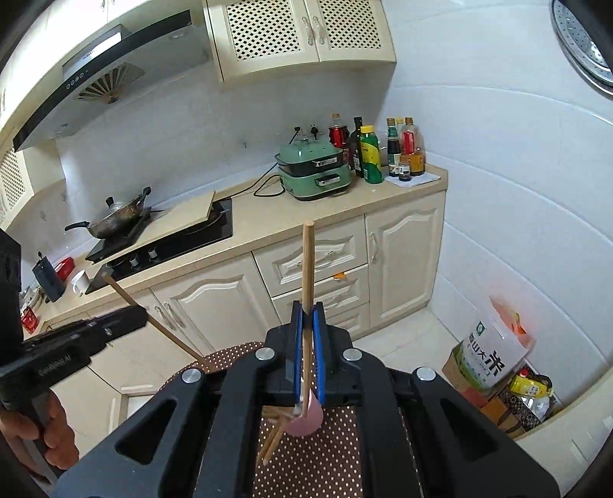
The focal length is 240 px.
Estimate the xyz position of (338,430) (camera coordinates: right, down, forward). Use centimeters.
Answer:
(5.5, 29.9, 30.6)

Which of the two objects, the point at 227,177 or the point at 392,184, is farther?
the point at 227,177

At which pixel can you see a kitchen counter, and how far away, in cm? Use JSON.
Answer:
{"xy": [345, 207], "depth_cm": 78.2}

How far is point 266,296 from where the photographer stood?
0.850m

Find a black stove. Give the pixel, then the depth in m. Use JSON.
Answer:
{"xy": [179, 241], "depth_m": 0.829}

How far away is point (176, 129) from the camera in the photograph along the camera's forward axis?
0.932 m

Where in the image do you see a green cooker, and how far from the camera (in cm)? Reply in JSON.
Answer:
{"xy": [314, 172], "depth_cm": 80.1}

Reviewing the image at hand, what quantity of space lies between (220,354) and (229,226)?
1.585 feet

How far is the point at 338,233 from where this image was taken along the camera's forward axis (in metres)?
0.803

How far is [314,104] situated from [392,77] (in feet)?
1.401

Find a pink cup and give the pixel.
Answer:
[306, 419]

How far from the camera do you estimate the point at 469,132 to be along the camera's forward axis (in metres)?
0.602

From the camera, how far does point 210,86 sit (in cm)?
87.4

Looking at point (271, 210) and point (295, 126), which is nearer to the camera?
point (271, 210)

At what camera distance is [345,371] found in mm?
74

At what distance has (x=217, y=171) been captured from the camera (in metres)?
1.101

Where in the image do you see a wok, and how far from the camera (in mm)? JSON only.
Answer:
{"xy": [114, 220], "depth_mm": 726}

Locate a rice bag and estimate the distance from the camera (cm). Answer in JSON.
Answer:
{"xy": [490, 356], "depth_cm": 58.1}

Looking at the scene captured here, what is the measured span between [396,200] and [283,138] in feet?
2.165

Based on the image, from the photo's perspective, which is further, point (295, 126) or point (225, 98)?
point (295, 126)

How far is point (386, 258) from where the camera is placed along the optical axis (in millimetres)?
930

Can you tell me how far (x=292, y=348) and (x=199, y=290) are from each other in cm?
77.3

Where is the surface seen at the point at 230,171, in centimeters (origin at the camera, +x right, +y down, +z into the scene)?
(-38.5, -40.2, 112.0)
